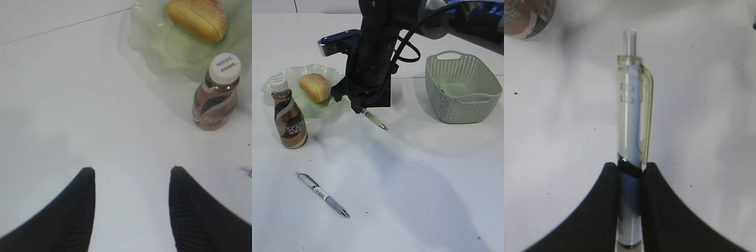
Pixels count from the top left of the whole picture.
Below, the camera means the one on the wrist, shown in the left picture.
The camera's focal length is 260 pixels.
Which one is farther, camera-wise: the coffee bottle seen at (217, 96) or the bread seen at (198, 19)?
bread

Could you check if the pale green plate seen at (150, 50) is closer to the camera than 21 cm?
no

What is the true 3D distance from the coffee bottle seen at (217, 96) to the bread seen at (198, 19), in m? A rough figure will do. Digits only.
0.18

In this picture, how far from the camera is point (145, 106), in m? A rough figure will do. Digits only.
0.46

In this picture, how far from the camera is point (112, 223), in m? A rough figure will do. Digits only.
0.41

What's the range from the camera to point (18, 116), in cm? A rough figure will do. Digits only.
50

